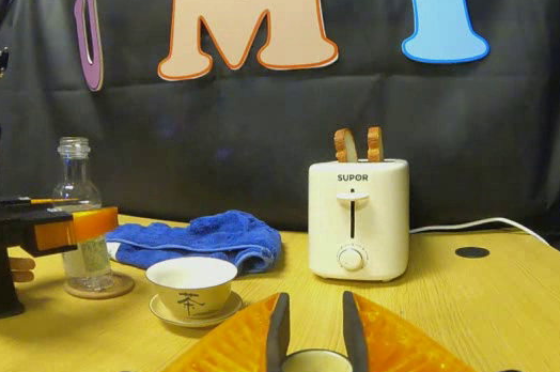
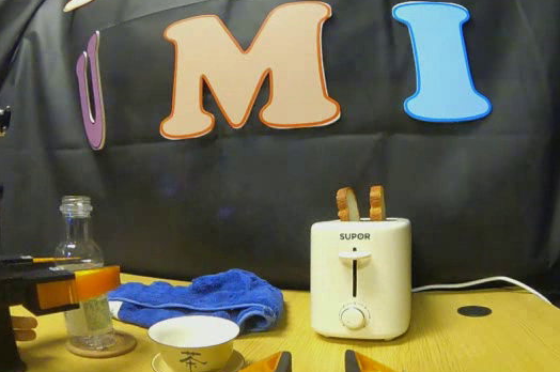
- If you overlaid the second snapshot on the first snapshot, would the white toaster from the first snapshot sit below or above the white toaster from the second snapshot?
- above
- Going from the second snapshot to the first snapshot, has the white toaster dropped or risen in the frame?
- risen
